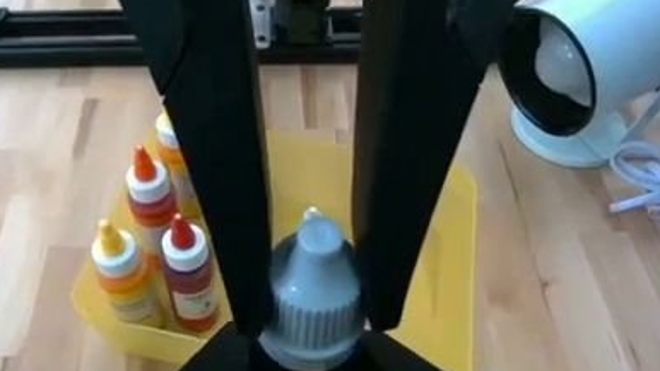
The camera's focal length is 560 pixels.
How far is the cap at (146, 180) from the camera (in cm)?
36.1
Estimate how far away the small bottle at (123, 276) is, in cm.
34.0
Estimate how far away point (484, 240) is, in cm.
45.9
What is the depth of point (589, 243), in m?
0.456
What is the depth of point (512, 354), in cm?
40.2
